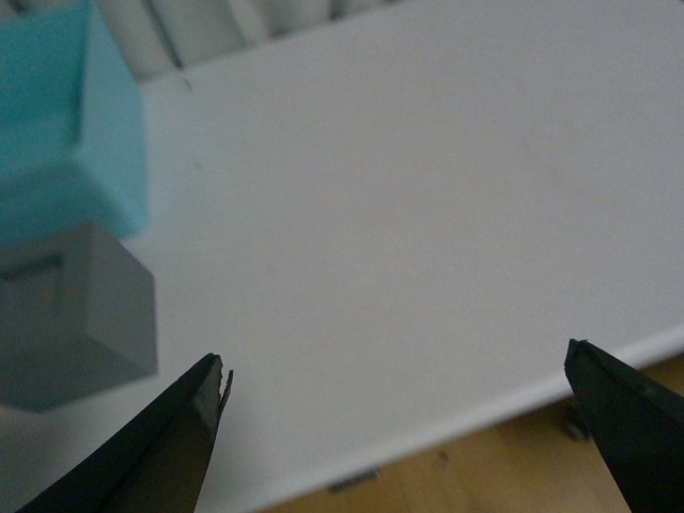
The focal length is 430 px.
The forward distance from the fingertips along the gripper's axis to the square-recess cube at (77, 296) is 13.4 centimetres.
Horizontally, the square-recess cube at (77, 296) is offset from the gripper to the left.
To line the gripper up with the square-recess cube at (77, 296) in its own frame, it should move 16.9 centimetres left and 7.7 centimetres down.
